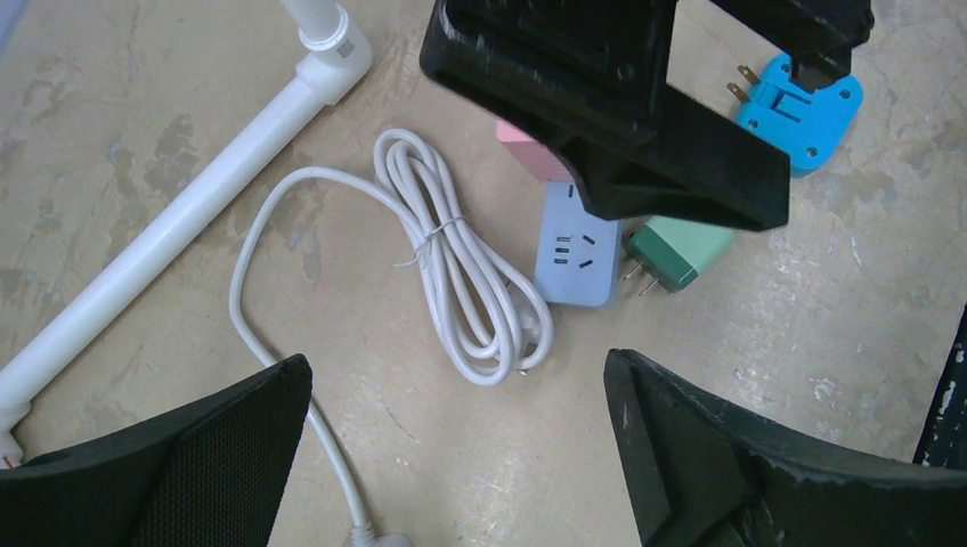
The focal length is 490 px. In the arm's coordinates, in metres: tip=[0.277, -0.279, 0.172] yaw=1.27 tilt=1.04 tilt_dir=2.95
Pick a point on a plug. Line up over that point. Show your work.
Plug: pixel (578, 244)
Spot straight below the gripper: (513, 363)
Offset right in the picture ≈ 0.036 m
Offset up in the picture ≈ 0.067 m
Picture right, in the arm's axes = (cos(yaw), sin(yaw)) = (cos(1.27), sin(1.27)) = (0.296, 0.955)
Picture up, in the arm's axes = (-sin(yaw), cos(yaw)) = (-0.955, 0.296)
Move = offset right × picture right + offset up × picture up = 0.036 × (0.296, 0.955) + 0.067 × (-0.955, 0.296) = (-0.053, 0.054) m
New position = tip + move = (0.277, -0.279) + (-0.053, 0.054) = (0.224, -0.225) m
Length of the move = √((-0.053)² + 0.054²) = 0.076 m
Lined up before the move (within 0.02 m)? 0.076 ≥ 0.02, so no
